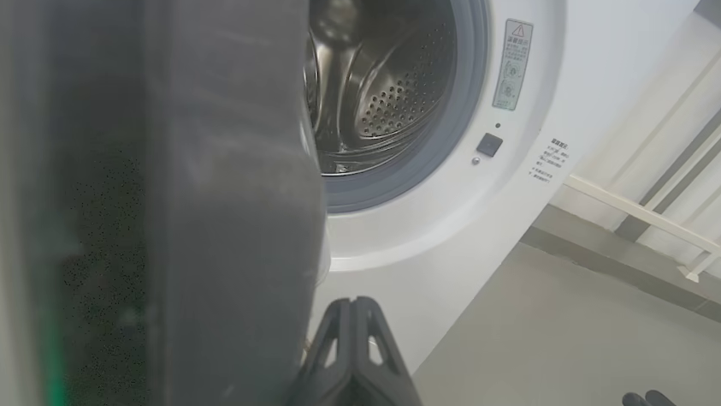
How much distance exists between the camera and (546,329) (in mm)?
1124

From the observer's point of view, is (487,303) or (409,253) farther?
(487,303)

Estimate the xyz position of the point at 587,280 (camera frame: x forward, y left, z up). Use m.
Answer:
(1.478, -0.797, -0.274)

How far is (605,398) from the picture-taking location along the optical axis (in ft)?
3.22

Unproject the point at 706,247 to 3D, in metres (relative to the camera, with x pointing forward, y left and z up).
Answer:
(1.499, -1.251, -0.158)

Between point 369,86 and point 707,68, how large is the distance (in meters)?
1.28

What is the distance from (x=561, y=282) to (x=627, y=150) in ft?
1.57

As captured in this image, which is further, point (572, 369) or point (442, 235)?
point (572, 369)

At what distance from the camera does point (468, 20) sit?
0.38 meters

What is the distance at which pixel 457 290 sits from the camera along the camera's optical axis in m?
0.55

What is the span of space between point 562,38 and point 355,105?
8.02 inches

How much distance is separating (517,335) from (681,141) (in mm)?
877

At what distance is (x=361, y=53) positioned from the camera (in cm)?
42.7

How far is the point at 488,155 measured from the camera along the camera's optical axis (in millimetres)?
450

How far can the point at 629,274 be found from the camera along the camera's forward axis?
1500 mm

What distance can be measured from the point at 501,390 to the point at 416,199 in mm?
599

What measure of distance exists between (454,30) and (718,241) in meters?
1.67

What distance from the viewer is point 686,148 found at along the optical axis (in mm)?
1361

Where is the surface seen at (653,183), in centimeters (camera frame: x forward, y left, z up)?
(143.2, -98.9, 6.5)

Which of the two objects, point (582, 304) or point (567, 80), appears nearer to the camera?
point (567, 80)

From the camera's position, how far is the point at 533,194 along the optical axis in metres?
0.47
